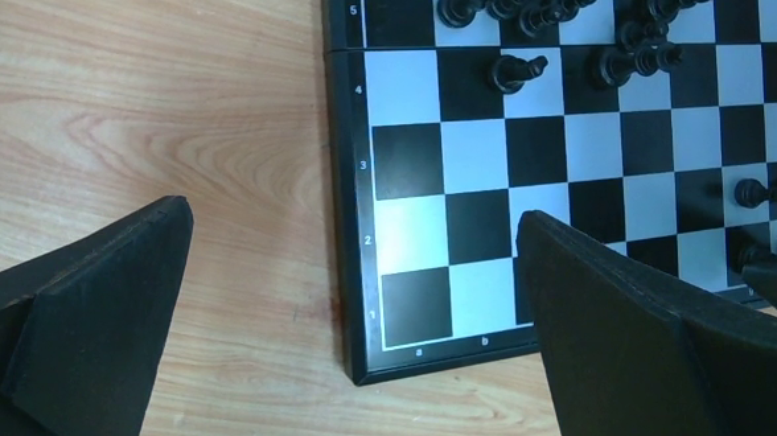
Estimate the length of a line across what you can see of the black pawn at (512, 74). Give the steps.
Actual size ~ 2.2 cm
Endpoints: (489, 74), (541, 74)
Size in pixels = 541 - 489 = 52 px
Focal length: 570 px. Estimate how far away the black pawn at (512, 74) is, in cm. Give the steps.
Depth = focal length * actual size / size in pixels = 570 * 2.2 / 52 = 24.1 cm
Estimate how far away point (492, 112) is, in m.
0.26
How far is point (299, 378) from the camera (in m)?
0.25
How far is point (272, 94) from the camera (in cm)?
24.6
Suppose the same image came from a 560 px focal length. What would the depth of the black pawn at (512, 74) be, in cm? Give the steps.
Depth = focal length * actual size / size in pixels = 560 * 2.2 / 52 = 23.7 cm
